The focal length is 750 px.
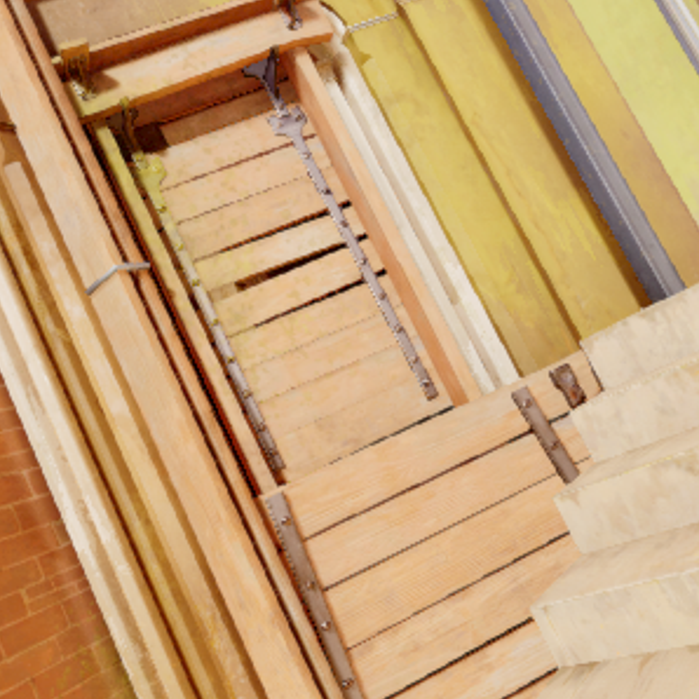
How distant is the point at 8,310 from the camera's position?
3257 millimetres

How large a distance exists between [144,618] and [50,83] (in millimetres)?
2583

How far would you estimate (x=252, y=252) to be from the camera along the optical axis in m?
4.04

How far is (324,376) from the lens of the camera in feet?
13.0

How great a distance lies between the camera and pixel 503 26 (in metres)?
4.21

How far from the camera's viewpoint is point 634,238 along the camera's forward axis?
13.0 ft

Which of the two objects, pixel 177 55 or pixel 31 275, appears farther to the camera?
pixel 177 55

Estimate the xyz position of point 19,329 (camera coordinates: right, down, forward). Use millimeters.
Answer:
(-1507, -84, 3241)

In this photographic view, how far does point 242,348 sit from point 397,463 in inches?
38.8

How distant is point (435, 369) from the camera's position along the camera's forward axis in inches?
163

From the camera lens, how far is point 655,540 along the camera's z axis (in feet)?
8.12

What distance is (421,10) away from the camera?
14.4 feet

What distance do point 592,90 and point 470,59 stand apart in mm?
720

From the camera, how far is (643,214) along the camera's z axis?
4003 millimetres

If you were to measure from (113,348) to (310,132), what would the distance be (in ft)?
5.75

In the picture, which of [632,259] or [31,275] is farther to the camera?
[632,259]

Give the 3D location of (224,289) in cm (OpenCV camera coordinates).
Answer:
(-69, -30, 395)

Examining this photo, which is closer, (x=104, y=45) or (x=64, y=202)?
(x=64, y=202)

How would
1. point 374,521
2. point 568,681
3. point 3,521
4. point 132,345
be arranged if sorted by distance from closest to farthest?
point 568,681 < point 3,521 < point 132,345 < point 374,521

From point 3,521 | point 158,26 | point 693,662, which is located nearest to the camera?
point 693,662

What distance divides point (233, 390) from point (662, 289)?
215cm

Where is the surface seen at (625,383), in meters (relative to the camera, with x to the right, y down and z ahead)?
(1.13, 0.16, 3.37)

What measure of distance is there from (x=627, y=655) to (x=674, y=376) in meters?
1.13
